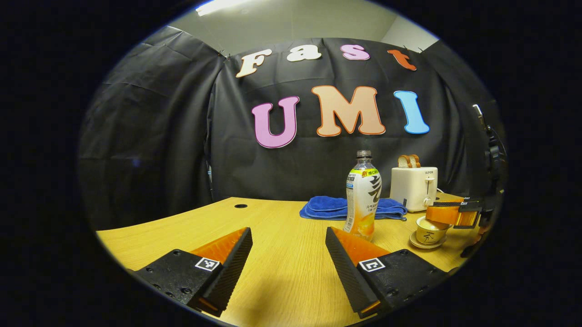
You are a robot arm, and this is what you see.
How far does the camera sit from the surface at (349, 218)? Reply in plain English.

The estimated depth of the surface at (349, 218) from the camera is 10.3 inches.

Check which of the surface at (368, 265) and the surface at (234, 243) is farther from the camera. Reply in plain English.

Comparing the surface at (368, 265) with the surface at (234, 243), the object at greater depth is the surface at (234, 243).

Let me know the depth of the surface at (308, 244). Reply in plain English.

The range from the camera to the surface at (308, 244) is 11.4 inches.

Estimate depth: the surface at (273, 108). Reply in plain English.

The depth of the surface at (273, 108) is 32.9 inches.

